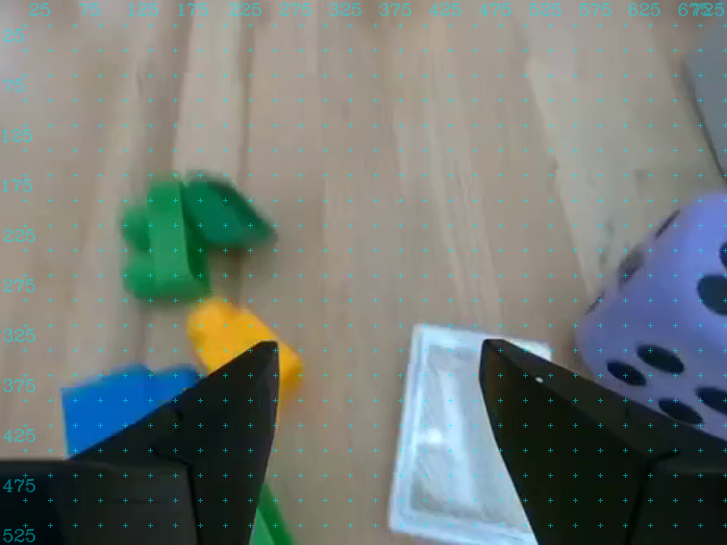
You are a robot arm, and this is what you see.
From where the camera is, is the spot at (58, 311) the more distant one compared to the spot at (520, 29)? No
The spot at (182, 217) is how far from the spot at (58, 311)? 9.0 cm
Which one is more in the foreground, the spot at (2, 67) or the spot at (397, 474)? The spot at (397, 474)
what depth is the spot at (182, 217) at 24.2 cm
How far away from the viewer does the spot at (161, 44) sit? 34.4 cm
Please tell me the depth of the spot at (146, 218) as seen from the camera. 24.8 cm
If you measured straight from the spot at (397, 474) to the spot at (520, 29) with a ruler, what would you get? 31.5 cm
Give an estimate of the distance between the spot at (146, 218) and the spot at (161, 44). 17.1 cm
